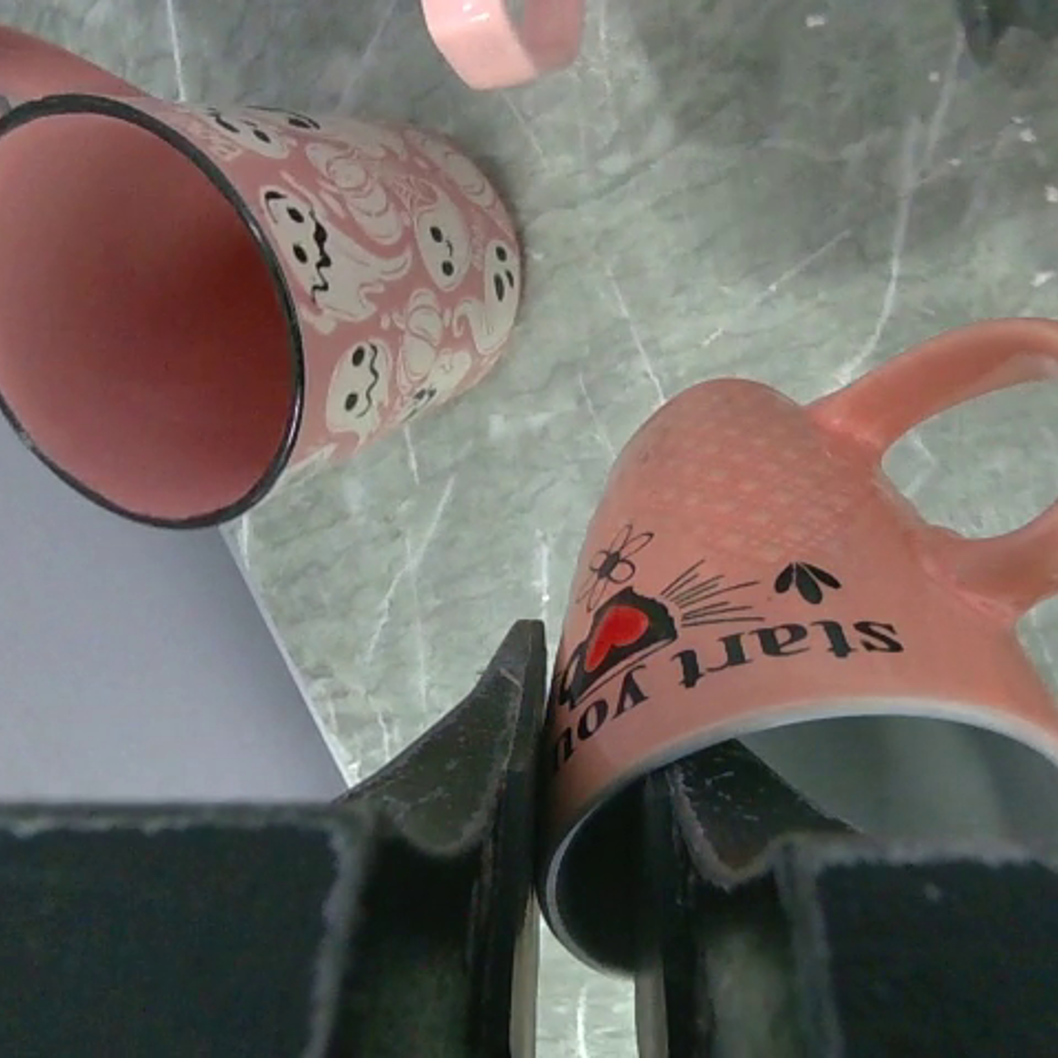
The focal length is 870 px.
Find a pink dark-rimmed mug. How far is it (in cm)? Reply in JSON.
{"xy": [214, 296], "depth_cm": 24.6}
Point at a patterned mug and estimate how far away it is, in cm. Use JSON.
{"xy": [768, 600], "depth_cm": 9.8}
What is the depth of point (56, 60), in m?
0.21
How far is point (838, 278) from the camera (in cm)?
24.0
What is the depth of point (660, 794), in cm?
8.3
